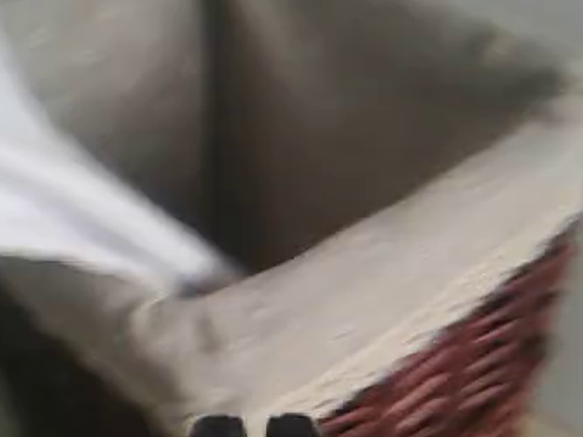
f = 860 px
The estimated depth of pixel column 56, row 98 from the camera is 0.496 m.
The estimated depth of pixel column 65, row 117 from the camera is 0.506 m.
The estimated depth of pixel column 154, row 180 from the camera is 0.584 m.
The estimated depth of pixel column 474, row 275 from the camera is 0.287 m.
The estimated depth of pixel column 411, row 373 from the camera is 0.323 m.
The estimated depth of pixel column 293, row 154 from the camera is 0.563 m.
